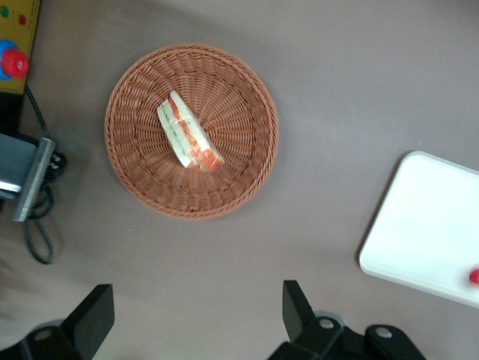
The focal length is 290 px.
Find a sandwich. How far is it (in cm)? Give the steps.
Pixel: (188, 140)
Edge pixels: (171, 145), (200, 126)
Size in the image = √((200 − 171)² + (145 − 126)²) = 35 px
Physical size ≈ 5.3 cm
Depth = focal length × physical size ÷ size in the image = 290 × 5.3 ÷ 35 = 43.9 cm
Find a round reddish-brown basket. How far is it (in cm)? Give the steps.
Pixel: (135, 173)
Edge pixels: (121, 78), (263, 184)
Size in the image = √((263 − 121)² + (184 − 78)²) = 177 px
Physical size ≈ 29.4 cm
Depth = focal length × physical size ÷ size in the image = 290 × 29.4 ÷ 177 = 48.2 cm
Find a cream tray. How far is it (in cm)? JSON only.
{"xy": [426, 233], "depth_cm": 60.9}
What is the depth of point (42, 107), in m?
0.526
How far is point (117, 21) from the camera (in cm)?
49.9
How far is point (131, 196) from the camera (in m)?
0.570
